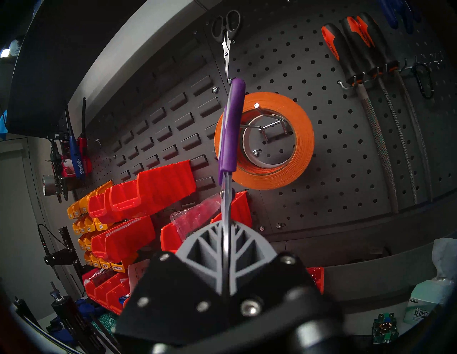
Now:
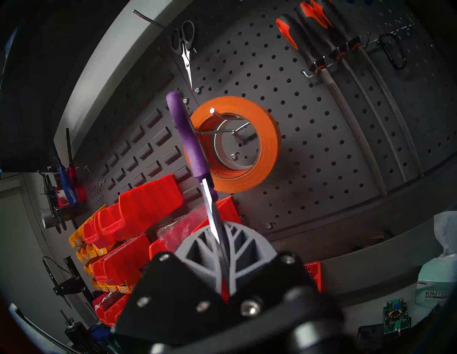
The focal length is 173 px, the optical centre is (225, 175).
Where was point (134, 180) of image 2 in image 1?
[147, 161]
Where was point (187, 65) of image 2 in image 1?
[226, 54]
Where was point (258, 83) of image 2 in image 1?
[293, 85]
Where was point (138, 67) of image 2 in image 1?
[169, 47]
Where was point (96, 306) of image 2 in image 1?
[86, 281]
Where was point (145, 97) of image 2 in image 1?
[173, 79]
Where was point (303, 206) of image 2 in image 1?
[316, 212]
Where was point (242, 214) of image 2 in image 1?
[254, 211]
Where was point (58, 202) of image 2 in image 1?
[63, 171]
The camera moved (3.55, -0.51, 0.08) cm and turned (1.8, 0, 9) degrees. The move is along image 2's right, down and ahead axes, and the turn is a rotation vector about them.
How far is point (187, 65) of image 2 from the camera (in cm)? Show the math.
In image 1: (226, 54)
Lens distortion: too large to triangulate
Estimated depth ≈ 28.3 cm
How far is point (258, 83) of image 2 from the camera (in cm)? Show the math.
In image 1: (293, 85)
Lens distortion: too large to triangulate
Estimated depth ≈ 28.9 cm
